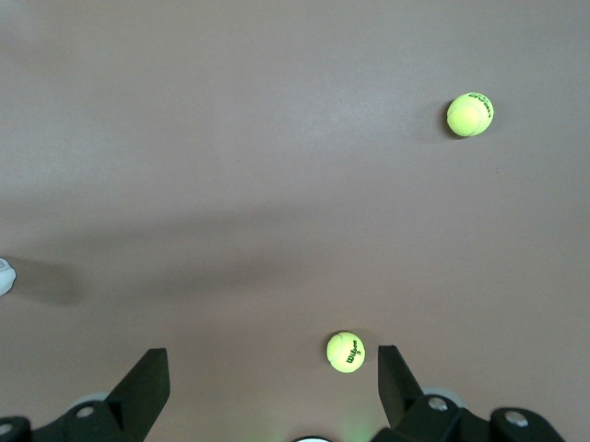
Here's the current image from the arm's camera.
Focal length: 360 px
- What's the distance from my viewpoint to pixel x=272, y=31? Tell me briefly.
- Maybe 561 mm.
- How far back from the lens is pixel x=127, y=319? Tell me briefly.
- Somewhere near 672 mm.
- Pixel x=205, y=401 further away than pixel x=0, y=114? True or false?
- True
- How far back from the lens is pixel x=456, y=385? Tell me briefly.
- The depth is 689 mm.
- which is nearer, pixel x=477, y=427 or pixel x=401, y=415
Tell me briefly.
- Going with pixel x=477, y=427.
